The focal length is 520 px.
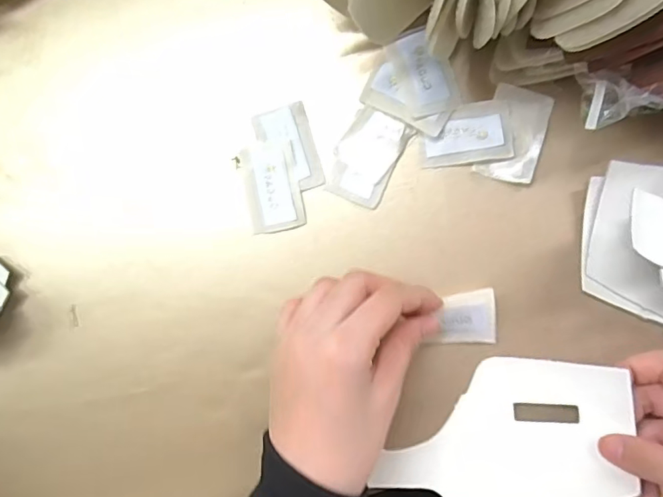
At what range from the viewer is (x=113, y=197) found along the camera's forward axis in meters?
0.341

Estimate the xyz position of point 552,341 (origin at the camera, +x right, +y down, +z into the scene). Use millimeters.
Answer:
(133, 56, 315)

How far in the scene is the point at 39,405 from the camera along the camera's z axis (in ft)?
1.142

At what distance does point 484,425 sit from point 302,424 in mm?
120

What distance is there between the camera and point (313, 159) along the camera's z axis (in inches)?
12.87

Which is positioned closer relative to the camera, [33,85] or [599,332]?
[599,332]

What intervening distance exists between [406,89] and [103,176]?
0.659 ft

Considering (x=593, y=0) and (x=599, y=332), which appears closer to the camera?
(x=593, y=0)

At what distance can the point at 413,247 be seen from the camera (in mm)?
323

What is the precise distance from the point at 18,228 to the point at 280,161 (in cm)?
18.1

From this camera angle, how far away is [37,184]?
0.342 meters

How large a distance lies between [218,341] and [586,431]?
22.1 centimetres

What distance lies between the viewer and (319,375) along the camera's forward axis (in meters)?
0.249

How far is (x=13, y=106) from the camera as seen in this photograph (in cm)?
34.0

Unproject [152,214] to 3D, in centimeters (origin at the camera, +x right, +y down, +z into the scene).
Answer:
(-11.6, -2.2, 33.9)

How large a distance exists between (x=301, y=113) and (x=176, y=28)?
0.326ft

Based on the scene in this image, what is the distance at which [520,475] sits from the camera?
30.0 centimetres

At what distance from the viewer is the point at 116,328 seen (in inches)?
13.34

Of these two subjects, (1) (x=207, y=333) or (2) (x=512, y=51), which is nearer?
(2) (x=512, y=51)

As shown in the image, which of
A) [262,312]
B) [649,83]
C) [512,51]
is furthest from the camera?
[262,312]

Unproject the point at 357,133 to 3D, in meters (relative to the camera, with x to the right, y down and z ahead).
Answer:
(0.016, -0.070, 0.322)

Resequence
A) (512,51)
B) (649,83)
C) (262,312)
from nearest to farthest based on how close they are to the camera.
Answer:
1. (649,83)
2. (512,51)
3. (262,312)

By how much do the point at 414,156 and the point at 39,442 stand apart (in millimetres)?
311
